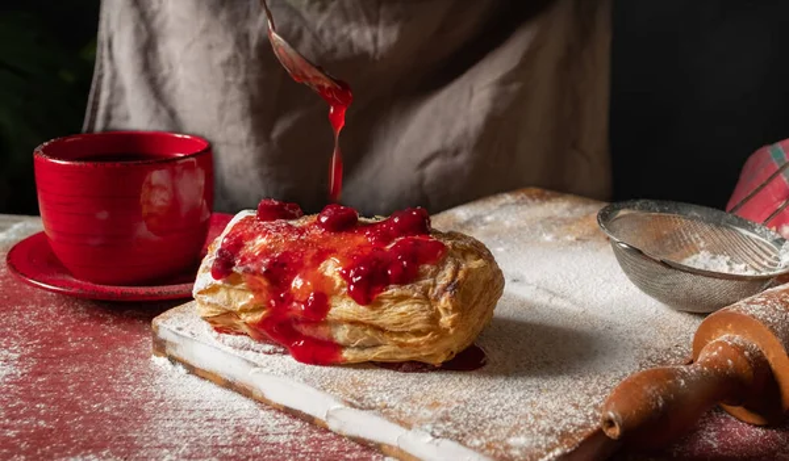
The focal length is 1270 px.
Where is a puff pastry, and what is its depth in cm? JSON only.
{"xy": [349, 284], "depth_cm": 56.5}
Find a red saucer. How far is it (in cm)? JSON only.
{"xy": [61, 281], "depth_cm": 66.2}
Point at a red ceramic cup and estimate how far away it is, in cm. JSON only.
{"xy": [125, 204], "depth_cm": 64.0}
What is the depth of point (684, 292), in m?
0.627
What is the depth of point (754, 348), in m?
0.541
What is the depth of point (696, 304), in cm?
63.1
